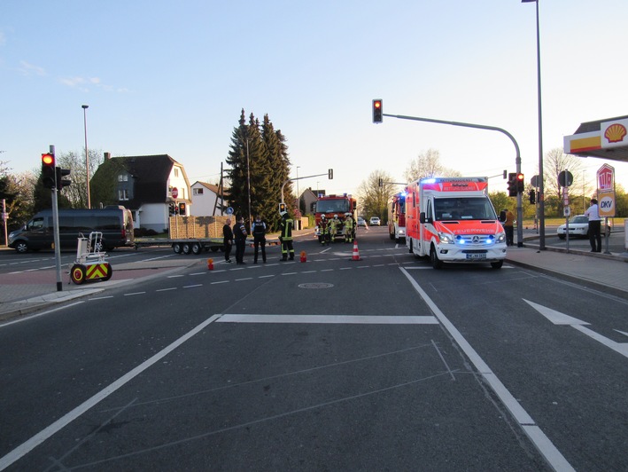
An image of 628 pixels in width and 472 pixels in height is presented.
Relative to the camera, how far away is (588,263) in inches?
567

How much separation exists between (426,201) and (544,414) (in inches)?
477

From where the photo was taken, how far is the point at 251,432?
3688 mm

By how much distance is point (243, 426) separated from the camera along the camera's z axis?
3.80m

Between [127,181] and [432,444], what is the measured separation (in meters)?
62.7

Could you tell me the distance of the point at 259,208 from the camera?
174ft

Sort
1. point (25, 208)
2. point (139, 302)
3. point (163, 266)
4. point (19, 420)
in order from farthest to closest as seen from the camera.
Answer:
point (25, 208) > point (163, 266) > point (139, 302) > point (19, 420)

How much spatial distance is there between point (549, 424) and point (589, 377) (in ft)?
4.72

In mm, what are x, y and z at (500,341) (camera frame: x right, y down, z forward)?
(2481, 1394, 6248)

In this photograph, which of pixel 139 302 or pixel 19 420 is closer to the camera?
pixel 19 420

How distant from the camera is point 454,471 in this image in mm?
3103

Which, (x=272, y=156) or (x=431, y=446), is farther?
(x=272, y=156)

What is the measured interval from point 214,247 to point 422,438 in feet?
81.3

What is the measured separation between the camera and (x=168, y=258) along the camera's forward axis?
23412 millimetres

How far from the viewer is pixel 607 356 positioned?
5.56 metres

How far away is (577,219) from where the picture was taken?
29.7m

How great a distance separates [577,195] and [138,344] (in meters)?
76.0

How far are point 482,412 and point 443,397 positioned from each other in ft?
1.32

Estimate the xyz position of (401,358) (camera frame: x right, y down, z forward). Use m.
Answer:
(1.03, 1.44, 5.51)

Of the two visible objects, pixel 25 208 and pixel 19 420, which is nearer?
pixel 19 420

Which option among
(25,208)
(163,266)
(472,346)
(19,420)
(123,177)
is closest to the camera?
(19,420)

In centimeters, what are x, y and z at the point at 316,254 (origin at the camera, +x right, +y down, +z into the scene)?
(12, 86, 2230)

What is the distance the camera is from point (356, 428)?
12.2ft
